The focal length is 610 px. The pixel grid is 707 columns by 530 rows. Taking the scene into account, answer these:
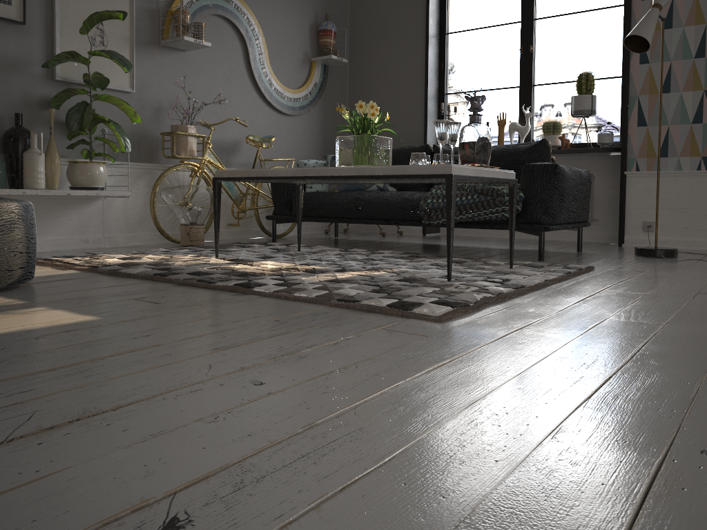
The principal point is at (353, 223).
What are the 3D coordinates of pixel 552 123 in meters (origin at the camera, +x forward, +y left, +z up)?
(5.26, -1.72, 0.86)

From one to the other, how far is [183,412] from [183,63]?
413 centimetres

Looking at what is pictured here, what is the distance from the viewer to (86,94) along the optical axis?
3.89 metres

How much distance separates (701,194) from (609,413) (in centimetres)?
417

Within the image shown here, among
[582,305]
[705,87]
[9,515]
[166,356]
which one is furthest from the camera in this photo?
[705,87]

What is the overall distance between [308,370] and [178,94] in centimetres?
385

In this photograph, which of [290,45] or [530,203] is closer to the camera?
[530,203]

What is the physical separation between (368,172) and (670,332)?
1.44 m

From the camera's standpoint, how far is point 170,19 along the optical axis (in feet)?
15.0

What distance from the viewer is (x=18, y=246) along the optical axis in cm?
229

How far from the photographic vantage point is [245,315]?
1.87 meters

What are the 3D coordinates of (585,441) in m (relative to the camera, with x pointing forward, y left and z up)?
(0.92, -0.35, -0.33)

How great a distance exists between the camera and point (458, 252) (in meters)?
4.16

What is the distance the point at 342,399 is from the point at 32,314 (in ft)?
3.99

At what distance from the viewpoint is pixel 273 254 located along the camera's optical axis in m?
3.62

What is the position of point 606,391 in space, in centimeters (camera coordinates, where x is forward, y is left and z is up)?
(117, -49, -32)

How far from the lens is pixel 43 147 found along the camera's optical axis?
386cm

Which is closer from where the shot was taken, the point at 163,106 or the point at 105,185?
the point at 105,185

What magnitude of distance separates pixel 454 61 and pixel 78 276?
3905 centimetres

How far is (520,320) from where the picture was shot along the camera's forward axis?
1.84 metres

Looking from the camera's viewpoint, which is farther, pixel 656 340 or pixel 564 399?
pixel 656 340

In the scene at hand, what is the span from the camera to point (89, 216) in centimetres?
412

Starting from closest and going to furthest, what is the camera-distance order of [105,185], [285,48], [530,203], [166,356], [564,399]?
[564,399] < [166,356] < [530,203] < [105,185] < [285,48]
